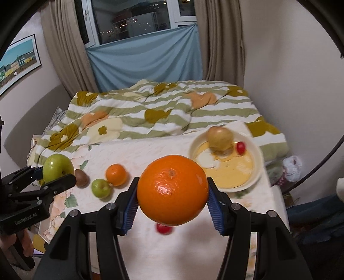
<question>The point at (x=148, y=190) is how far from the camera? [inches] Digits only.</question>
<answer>3.4</answer>
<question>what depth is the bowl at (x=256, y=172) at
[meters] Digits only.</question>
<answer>0.261</answer>
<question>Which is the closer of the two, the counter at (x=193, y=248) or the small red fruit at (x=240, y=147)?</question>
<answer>counter</answer>
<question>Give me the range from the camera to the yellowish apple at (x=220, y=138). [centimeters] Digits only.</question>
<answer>30.3</answer>
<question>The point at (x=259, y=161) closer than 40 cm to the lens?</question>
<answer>Yes</answer>
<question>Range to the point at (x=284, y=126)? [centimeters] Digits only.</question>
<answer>64.3</answer>
